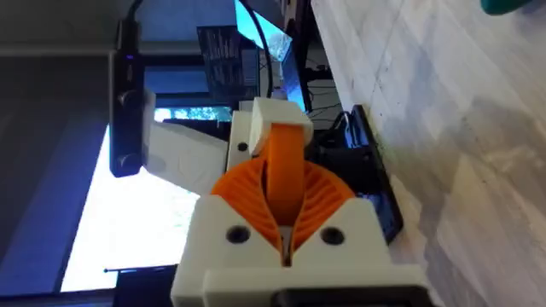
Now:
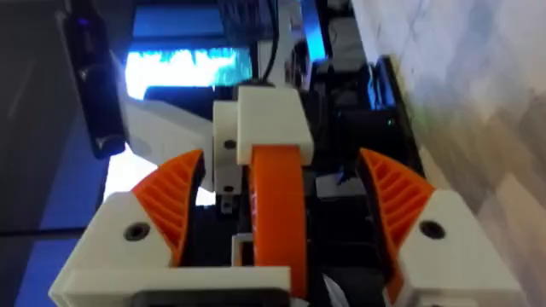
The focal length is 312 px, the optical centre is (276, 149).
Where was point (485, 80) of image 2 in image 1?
[433, 116]
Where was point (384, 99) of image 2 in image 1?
[359, 141]
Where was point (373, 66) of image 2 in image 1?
[348, 114]
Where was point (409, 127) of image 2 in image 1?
[381, 161]
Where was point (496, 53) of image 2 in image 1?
[439, 95]
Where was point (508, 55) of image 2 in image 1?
[447, 96]
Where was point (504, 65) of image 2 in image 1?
[445, 104]
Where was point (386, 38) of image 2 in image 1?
[358, 90]
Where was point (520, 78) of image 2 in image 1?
[456, 112]
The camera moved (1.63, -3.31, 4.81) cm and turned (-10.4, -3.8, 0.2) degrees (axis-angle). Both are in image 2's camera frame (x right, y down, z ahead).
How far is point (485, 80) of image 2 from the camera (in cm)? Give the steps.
Same point in image 1: (433, 116)
Lens distortion: small
Without the rotation = (433, 116) rotated by (10.4, 3.8, -0.2) degrees = (466, 54)
Parallax in y = 54 - 80 = -26 px
Pixels from centre = 54 - 149 = -95 px
Depth = (focal length * move down - pixels from centre * move ahead) / parallax = (312 * (-3.31) - (-95) * 4.81) / (-26) = (-1032.72 - (-456.95)) / (-26) = -575.77 / (-26) = 22.1 cm
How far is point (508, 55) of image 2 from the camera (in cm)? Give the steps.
Same point in image 1: (447, 96)
Lens distortion: small
Without the rotation = (447, 96) rotated by (10.4, 3.8, -0.2) degrees = (484, 31)
Parallax in x = 484 - 508 = -24 px
Pixels from centre = 484 - 276 = 208 px
Depth = (focal length * move right - pixels from centre * move ahead) / parallax = (312 * 1.63 - 208 * 4.81) / (-24) = (508.56 - 1000.48) / (-24) = -491.92 / (-24) = 20.5 cm
